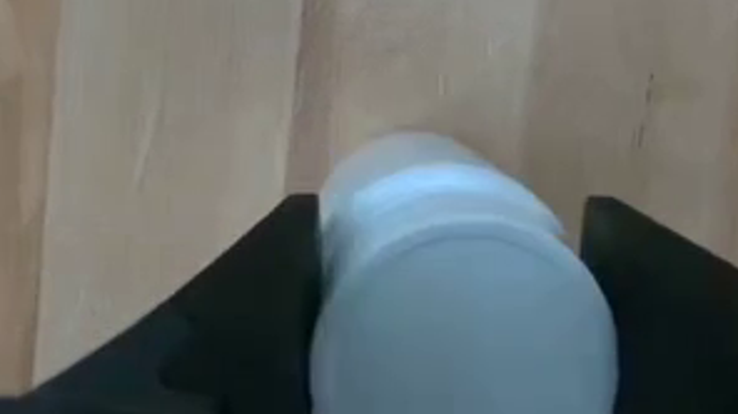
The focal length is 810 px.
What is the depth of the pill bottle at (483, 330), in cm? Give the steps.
Real span ≈ 3.3 cm
Edge pixels: (317, 320), (616, 339)
Span in pixels = √((616 − 317)² + (339 − 320)²) = 300 px
Distance from the camera = focal length × real span ÷ span in pixels = 810 × 3.3 ÷ 300 = 8.9 cm
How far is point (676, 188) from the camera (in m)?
0.187
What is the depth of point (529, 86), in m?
0.177
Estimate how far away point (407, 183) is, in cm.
9.9
